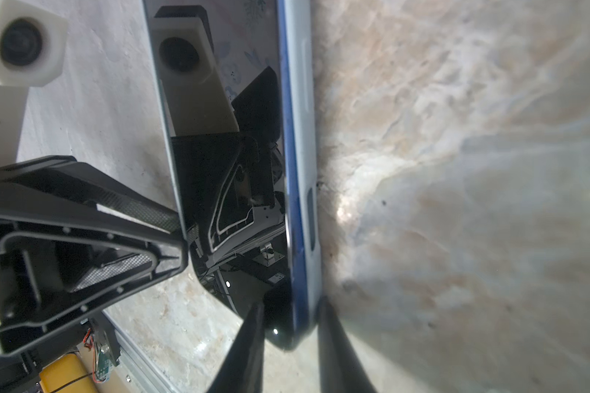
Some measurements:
Q1. To aim straight at the phone at (228, 6), how far up or down in the gripper frame should the gripper travel (mm)? Format: JSON Count down as positive.
A1. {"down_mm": -97}

Q2. How far do the fingertips need to slide left or right to match up with the phone at (228, 6) (mm)? Format: JSON Positive means left.
A2. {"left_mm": 19}

Q3. depth of the phone at (228, 6)
(in mm) Format: JSON
A3. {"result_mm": 78}

